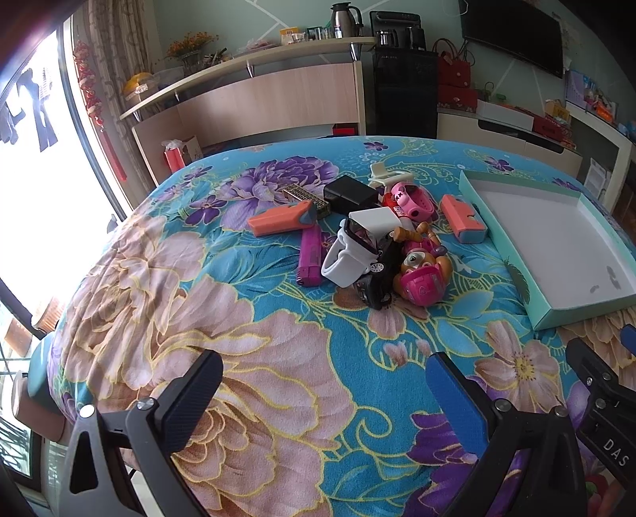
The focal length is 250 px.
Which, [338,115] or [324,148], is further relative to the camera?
[338,115]

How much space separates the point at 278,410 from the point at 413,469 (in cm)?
9.4

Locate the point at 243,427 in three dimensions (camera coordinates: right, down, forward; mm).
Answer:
(-52, 97, 134)

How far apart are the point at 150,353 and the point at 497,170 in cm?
56.6

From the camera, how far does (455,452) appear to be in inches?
4.12

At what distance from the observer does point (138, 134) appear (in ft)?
2.968

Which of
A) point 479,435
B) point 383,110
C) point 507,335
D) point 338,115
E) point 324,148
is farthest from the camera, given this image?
point 338,115

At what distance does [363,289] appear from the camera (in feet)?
0.567

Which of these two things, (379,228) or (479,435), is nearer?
(479,435)

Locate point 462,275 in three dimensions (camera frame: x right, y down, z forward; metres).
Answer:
(0.126, -0.004, 0.193)

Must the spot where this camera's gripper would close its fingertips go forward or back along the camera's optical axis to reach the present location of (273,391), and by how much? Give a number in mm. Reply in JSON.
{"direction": "forward", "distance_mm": 19}

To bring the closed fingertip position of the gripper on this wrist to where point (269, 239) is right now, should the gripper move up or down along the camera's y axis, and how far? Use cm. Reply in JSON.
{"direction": "up", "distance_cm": 7.9}

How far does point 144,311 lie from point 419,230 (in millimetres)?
286

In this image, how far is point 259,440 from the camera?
12.8 centimetres

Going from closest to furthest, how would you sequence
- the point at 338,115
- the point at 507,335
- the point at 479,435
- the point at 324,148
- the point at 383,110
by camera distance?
1. the point at 479,435
2. the point at 507,335
3. the point at 324,148
4. the point at 383,110
5. the point at 338,115

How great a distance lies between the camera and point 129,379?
0.160 m

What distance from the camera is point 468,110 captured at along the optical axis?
3.416 ft

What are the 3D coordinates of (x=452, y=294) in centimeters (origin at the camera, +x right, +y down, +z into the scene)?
(10.8, 1.1, 18.2)

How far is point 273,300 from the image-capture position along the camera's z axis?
19.7cm

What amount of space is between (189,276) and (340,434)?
206 mm

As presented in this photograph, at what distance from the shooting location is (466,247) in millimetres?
217

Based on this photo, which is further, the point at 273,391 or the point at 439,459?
the point at 273,391

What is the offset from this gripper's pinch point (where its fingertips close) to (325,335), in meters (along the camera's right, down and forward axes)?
(0.002, 0.004, 0.042)

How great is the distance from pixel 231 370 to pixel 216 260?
0.124 metres

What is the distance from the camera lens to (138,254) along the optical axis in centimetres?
27.0

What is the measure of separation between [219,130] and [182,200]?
1380mm

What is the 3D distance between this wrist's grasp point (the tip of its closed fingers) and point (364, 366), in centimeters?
4.3
